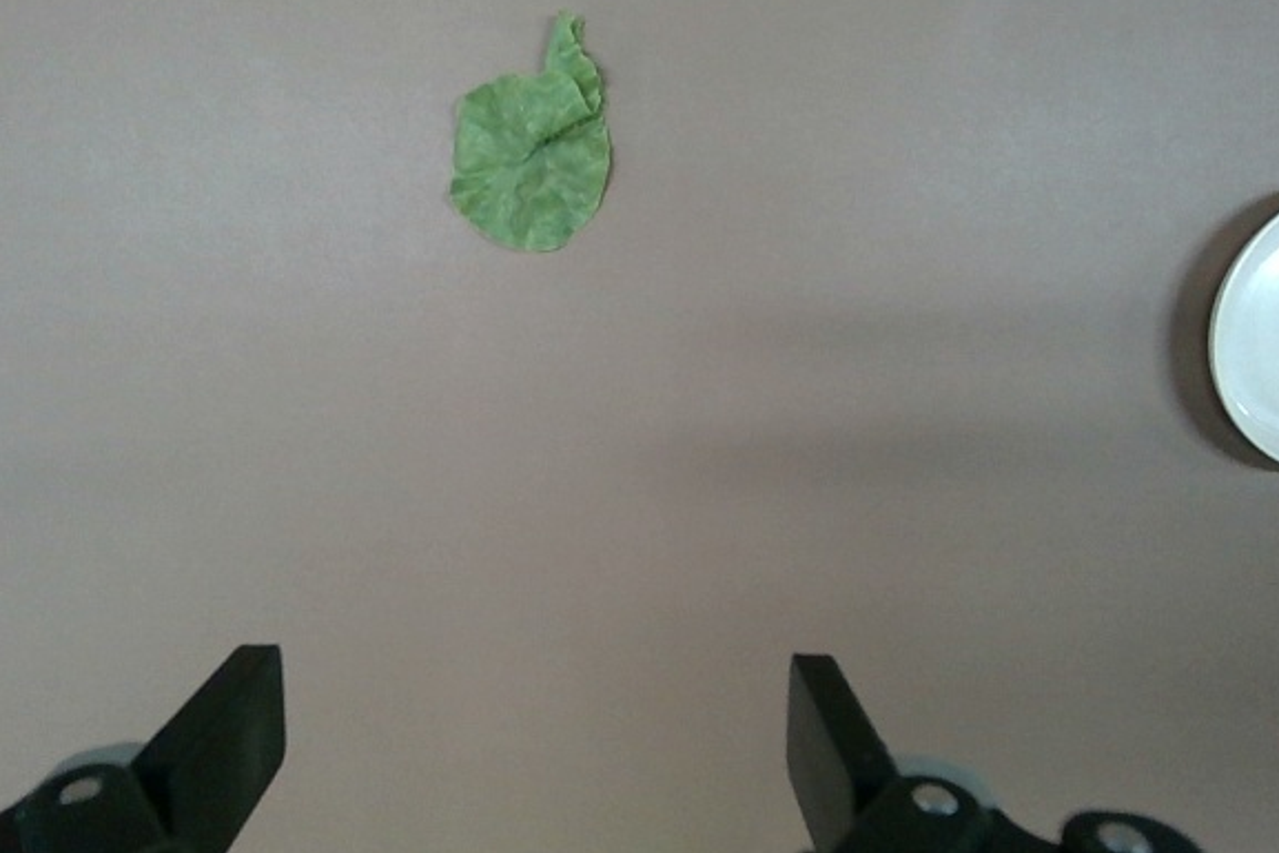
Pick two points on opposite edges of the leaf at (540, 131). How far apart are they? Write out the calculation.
Physical size ≈ 10.0 cm
Edges: (456, 124), (609, 138)
Size in pixels = sqrt((609 - 456)^2 + (138 - 124)^2) = 154 px
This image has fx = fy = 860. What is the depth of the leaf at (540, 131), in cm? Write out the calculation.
Distance = focal length * physical size / size in pixels = 860 * 10.0 / 154 = 55.8 cm
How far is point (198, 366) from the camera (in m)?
0.59
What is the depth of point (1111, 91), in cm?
55.8
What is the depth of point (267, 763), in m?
0.14
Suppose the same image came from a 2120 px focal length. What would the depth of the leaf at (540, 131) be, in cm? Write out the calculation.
Distance = focal length * physical size / size in pixels = 2120 * 10.0 / 154 = 137.7 cm
